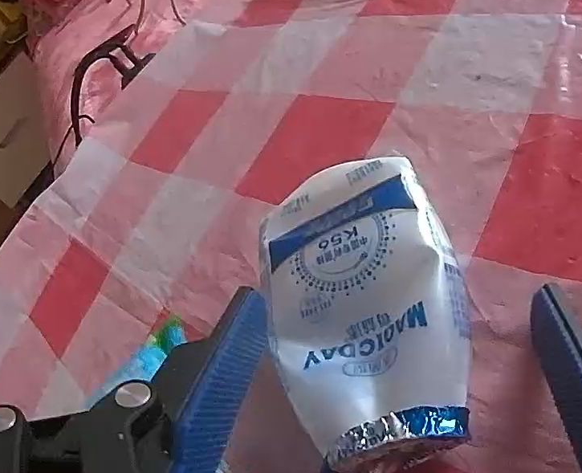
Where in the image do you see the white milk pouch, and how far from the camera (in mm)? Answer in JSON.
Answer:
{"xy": [372, 321], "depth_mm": 124}

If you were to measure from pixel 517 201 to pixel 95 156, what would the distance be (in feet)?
0.835

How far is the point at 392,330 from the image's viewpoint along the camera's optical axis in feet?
0.390

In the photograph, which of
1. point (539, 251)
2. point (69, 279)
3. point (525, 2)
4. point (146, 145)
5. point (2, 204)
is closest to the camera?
point (539, 251)

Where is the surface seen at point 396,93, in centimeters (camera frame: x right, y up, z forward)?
(4.2, 5.8, 19.2)

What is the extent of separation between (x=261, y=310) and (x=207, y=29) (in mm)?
260

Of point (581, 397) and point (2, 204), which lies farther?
point (2, 204)

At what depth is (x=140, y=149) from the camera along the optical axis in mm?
285

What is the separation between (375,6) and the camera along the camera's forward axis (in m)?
0.236

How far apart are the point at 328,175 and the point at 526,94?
0.251ft

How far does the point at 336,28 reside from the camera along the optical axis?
0.799 feet

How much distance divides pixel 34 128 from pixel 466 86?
1955 mm

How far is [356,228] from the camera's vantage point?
0.454 ft

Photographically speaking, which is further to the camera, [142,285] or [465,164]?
[142,285]

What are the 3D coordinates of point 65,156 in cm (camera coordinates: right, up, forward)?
(-31.8, 9.7, 63.3)

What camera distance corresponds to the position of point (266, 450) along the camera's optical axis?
0.471 ft

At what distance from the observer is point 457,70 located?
18.0 centimetres

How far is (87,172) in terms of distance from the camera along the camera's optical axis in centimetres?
29.4
